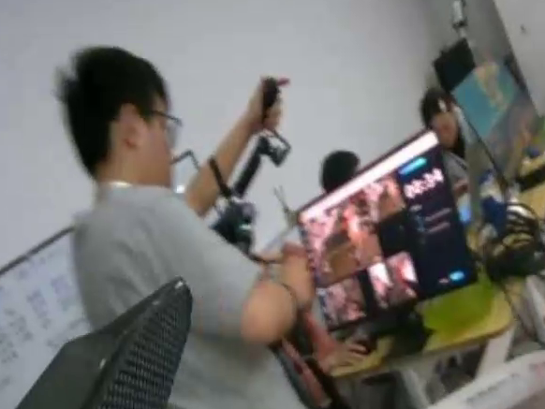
Need to know how much deeper point x=355, y=60 is than point x=96, y=146. I need it in centimetres.
Answer:
326 centimeters
Which is nearer to us in this shot, point x=334, y=40 or point x=378, y=345?
Answer:
Point x=378, y=345
How do point x=261, y=397 and point x=335, y=214 compare, which is closer to the camera?
Answer:
Point x=261, y=397
Quick one: depth of point x=54, y=161? I need it in centimetres.
Answer:
246 centimeters
How far is point x=54, y=161 from point x=335, y=214? I need it in centimetres.
Answer:
165 centimeters
